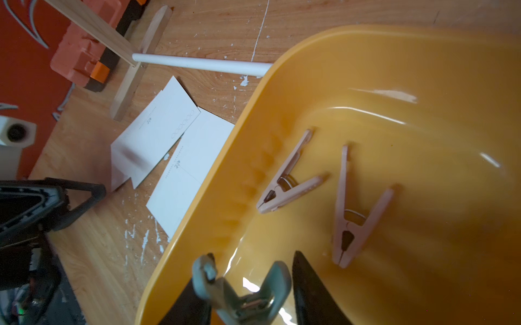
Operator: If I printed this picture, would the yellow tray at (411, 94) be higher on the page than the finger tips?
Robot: Yes.
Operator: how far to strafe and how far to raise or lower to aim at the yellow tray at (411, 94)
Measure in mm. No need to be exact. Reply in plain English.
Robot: Centering the claw on the yellow tray at (411, 94) means moving it 100 millimeters right and 70 millimeters up.
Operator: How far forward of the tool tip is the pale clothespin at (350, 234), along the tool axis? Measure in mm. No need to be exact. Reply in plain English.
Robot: The forward distance from the fingertips along the gripper's pointing direction to the pale clothespin at (350, 234) is 29 millimeters.
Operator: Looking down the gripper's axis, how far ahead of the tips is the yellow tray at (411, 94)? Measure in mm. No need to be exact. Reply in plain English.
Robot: The forward offset of the yellow tray at (411, 94) from the gripper's fingertips along the gripper's axis is 61 millimeters.
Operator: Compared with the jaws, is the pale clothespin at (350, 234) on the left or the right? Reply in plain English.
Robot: Horizontally, the pale clothespin at (350, 234) is offset from the gripper to the right.
